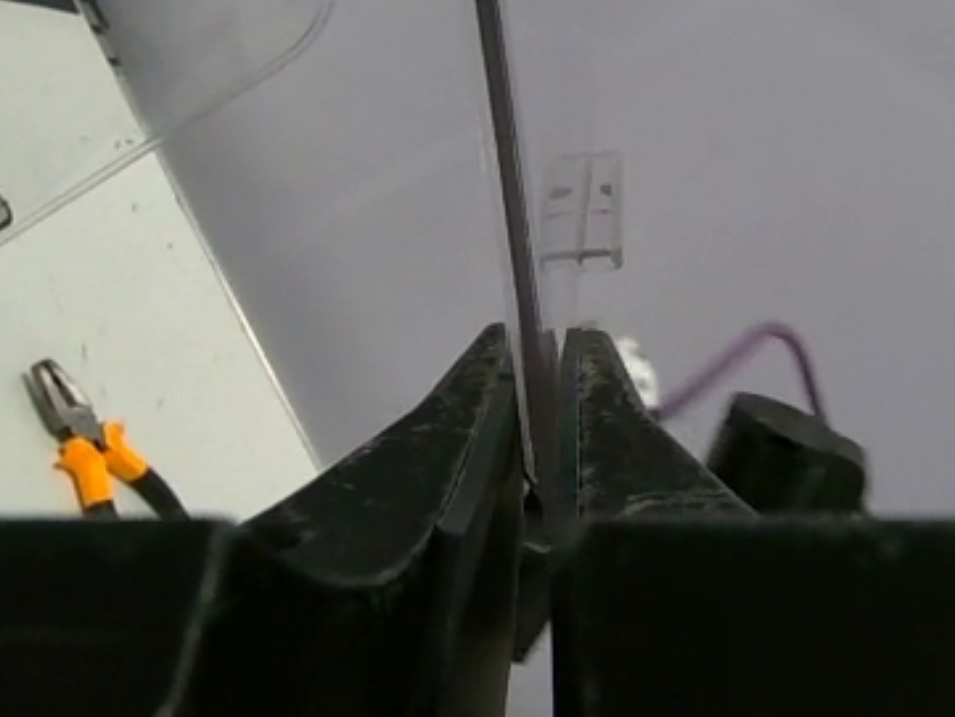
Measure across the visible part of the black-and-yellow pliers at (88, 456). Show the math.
True size ~ 3.7 cm
Opposite edges: (69, 472), (123, 430)
Size in pixels = sqrt((123 - 69)**2 + (472 - 430)**2) = 68 px
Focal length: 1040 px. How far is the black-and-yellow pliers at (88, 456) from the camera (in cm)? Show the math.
Depth = focal length * true size / size in pixels = 1040 * 3.7 / 68 = 56.6 cm
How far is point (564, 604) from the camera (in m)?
0.033
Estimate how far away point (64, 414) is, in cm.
56.1
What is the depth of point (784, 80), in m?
0.741
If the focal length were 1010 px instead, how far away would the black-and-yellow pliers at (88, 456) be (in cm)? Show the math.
Depth = focal length * true size / size in pixels = 1010 * 3.7 / 68 = 55.0 cm
